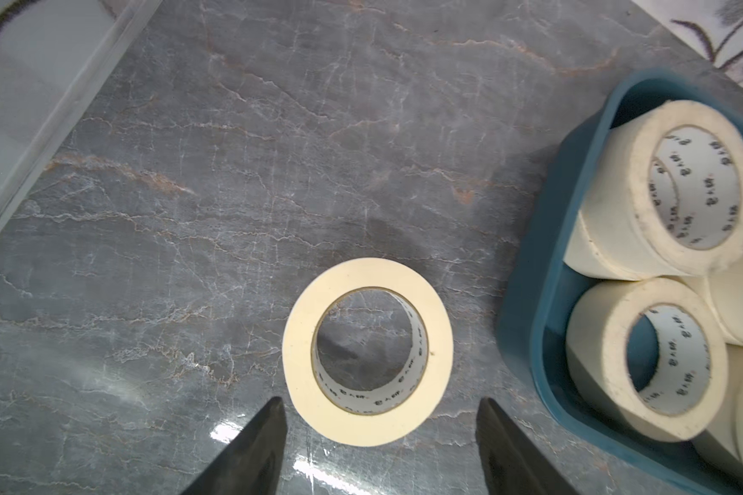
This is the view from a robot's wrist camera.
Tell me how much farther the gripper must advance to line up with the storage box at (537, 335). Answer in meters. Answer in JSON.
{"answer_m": 0.07}
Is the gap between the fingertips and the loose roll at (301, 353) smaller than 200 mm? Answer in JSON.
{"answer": true}
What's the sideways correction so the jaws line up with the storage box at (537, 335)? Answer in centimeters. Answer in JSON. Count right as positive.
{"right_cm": 10}
